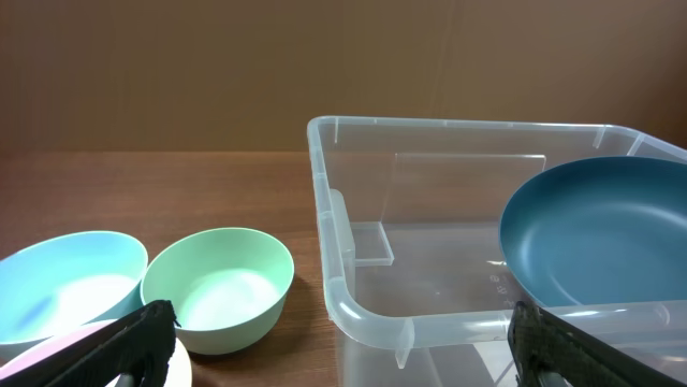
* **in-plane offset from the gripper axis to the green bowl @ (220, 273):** 121 mm to the left, 146 mm down
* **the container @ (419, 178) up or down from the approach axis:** down
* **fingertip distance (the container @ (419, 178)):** 327 mm
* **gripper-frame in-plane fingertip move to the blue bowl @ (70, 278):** 250 mm to the left, 135 mm down
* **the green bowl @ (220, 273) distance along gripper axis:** 200 mm
